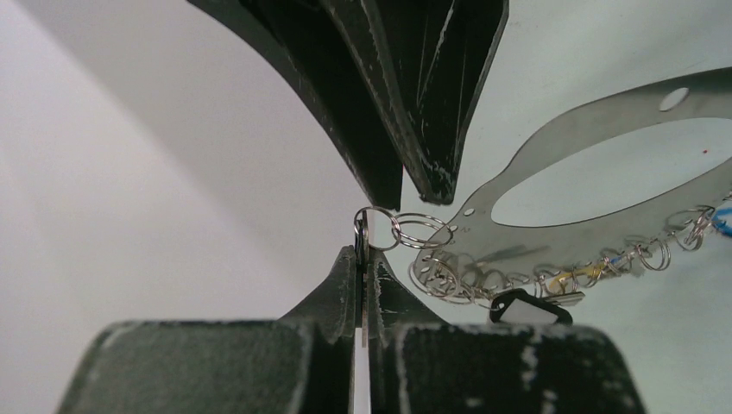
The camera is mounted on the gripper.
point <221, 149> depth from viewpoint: 73.1 cm
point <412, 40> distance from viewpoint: 12.5 cm
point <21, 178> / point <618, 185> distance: 84.2 cm
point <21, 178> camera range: 60.2 cm
